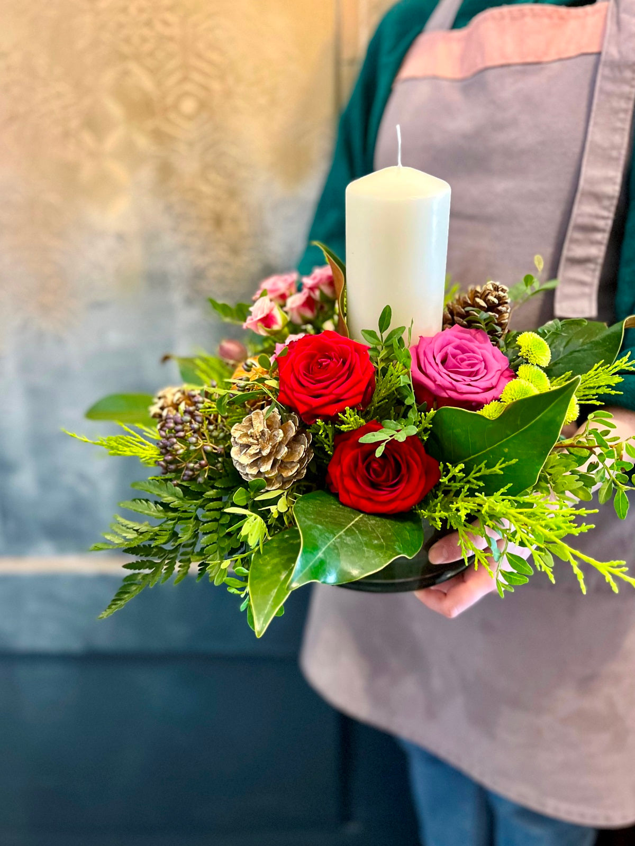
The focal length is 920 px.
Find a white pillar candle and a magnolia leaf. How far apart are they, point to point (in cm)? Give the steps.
White pillar candle: at (397, 250), depth ~ 60.6 cm
Magnolia leaf: at (504, 438), depth ~ 57.4 cm
Gap across the image ~ 13.9 cm
Depth gap = 60.6 - 57.4 = 3.2 cm
Straight-line distance = sqrt(gap across the image**2 + depth gap**2) = sqrt(13.9**2 + 3.2**2) = 14.3 cm
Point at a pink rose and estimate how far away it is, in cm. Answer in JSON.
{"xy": [459, 369], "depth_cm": 59.5}
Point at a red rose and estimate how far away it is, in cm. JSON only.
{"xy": [380, 473], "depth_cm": 59.5}
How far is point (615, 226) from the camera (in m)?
0.795
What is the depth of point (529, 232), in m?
0.821
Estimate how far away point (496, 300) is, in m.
0.644
